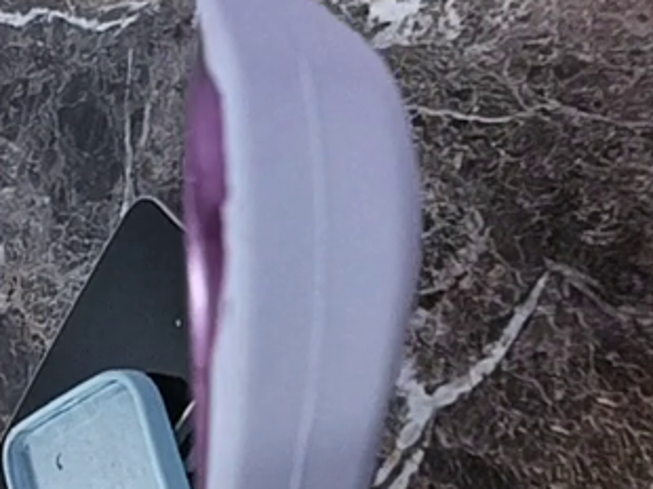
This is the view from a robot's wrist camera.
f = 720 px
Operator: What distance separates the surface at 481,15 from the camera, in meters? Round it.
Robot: 0.20 meters
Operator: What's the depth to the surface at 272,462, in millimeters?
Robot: 46 millimeters
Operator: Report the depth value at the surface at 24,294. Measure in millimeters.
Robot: 285 millimeters
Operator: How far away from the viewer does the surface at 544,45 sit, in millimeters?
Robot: 187 millimeters
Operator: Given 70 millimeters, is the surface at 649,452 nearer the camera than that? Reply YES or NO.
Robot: NO
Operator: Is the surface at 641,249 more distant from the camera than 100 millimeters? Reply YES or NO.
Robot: YES
